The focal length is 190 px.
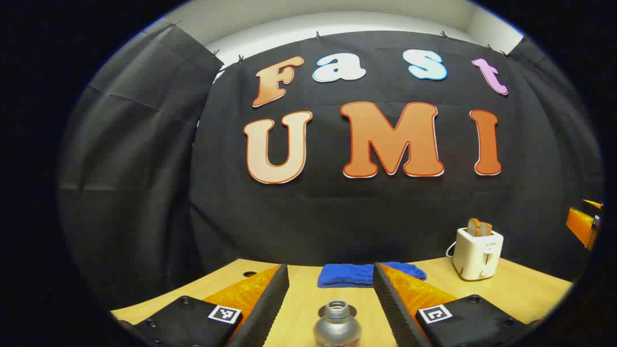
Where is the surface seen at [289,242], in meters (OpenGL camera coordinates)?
(-0.079, -0.297, -0.652)

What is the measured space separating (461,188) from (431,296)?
637 mm

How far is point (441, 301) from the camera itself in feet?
0.19

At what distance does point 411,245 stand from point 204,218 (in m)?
0.88

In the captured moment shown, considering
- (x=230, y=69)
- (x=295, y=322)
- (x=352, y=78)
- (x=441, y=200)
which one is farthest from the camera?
(x=230, y=69)

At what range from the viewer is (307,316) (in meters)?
0.31

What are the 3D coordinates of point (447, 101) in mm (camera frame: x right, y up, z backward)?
(538, 351, -521)

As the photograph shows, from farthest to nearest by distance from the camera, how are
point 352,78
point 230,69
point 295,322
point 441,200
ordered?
point 230,69 > point 352,78 > point 441,200 > point 295,322

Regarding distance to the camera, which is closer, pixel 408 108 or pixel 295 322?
pixel 295 322

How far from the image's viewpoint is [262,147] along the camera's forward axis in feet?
2.38

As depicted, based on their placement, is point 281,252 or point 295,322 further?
point 281,252

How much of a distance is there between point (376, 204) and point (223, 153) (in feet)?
2.25

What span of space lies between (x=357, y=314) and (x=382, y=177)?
1.565 feet

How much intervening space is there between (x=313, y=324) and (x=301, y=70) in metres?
1.04

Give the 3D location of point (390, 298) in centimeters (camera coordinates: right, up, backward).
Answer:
(5.0, -8.8, -8.0)

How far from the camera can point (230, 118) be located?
2.643 ft

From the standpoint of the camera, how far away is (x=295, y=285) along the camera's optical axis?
1.576 feet

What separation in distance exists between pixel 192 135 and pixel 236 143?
306 mm

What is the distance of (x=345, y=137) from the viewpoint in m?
0.63

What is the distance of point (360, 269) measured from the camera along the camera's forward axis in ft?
1.68

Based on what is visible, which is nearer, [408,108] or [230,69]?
[408,108]

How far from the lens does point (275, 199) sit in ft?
2.22

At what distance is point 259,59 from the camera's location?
0.85 metres
